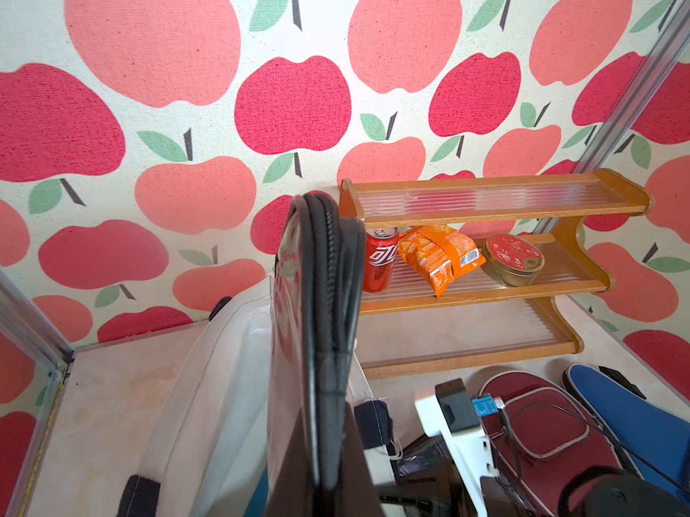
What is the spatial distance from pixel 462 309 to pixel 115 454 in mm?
708

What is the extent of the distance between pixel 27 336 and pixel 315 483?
67.9 cm

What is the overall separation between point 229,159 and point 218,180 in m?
0.039

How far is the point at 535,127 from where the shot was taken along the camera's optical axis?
643 mm

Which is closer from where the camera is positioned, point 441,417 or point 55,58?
point 441,417

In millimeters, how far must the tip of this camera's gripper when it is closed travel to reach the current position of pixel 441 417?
202

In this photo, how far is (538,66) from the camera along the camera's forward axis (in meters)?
0.550

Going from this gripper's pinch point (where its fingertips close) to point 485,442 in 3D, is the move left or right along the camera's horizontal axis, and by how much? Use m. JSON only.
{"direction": "right", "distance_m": 0.126}

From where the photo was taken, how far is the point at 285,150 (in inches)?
18.33

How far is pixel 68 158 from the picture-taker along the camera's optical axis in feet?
1.153

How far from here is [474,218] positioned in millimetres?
442

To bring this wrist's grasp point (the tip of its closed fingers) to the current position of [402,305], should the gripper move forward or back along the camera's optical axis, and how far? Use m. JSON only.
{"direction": "forward", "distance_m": 0.394}

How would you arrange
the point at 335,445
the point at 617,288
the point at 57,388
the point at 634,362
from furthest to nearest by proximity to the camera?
1. the point at 617,288
2. the point at 634,362
3. the point at 57,388
4. the point at 335,445

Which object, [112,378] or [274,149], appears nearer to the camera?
[274,149]

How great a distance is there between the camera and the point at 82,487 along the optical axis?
389 millimetres

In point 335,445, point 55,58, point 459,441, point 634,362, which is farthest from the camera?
point 634,362

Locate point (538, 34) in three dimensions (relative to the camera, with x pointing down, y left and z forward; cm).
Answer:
(-34.6, -31.4, 50.8)

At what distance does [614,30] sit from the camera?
56.0 cm

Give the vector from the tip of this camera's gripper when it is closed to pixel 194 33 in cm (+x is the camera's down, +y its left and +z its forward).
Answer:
(-30.5, 17.4, 23.4)

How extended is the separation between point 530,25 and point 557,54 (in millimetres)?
96

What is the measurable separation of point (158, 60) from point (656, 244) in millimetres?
958

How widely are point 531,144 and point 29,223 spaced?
929mm

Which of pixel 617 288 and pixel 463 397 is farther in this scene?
pixel 617 288

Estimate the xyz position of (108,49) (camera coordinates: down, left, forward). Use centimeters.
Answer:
(-22.9, 27.6, 30.7)

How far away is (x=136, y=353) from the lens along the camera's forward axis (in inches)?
20.91

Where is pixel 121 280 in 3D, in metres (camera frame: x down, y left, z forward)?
(0.037, 0.410, 0.490)

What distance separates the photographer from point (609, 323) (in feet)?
2.558
